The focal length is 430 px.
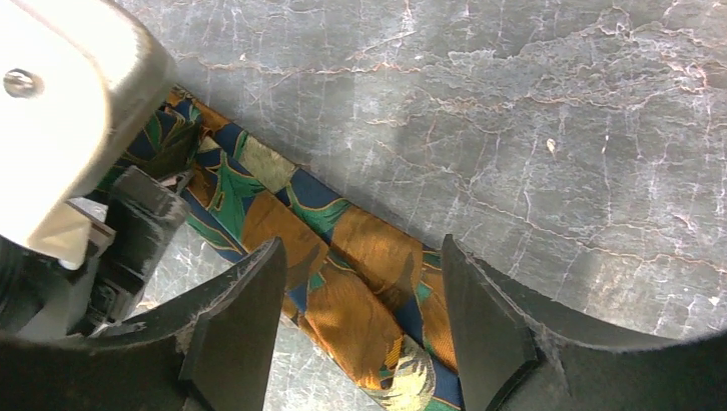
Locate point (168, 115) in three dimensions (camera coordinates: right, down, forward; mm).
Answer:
(-100, -46, 221)

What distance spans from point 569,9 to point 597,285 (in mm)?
111

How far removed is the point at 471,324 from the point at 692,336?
104mm

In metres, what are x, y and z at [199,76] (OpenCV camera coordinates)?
(-0.096, -0.076, 0.254)

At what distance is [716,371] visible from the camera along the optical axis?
0.04 meters

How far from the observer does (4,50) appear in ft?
0.23

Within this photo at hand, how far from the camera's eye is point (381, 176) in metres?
0.21

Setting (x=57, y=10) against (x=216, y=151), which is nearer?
(x=57, y=10)

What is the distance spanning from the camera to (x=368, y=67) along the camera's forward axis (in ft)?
0.69

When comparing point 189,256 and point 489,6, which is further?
point 189,256

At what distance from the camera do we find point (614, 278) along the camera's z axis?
0.17 metres

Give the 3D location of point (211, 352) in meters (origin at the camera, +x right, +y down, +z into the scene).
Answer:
(-0.028, 0.027, 0.081)

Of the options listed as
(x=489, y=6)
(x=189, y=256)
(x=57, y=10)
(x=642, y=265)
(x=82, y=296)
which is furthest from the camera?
(x=189, y=256)

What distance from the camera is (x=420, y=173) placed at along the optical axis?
0.20 meters

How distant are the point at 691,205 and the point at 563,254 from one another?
47mm

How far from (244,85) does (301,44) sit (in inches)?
1.62

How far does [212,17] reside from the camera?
25.0 centimetres

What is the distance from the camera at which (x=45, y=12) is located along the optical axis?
0.07 meters

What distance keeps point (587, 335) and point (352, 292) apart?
0.14 metres

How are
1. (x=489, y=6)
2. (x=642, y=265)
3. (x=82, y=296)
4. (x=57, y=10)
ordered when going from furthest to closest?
(x=489, y=6) → (x=642, y=265) → (x=82, y=296) → (x=57, y=10)

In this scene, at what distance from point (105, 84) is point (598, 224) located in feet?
0.55

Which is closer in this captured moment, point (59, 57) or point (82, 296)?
point (59, 57)

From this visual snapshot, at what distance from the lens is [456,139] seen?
19.2cm
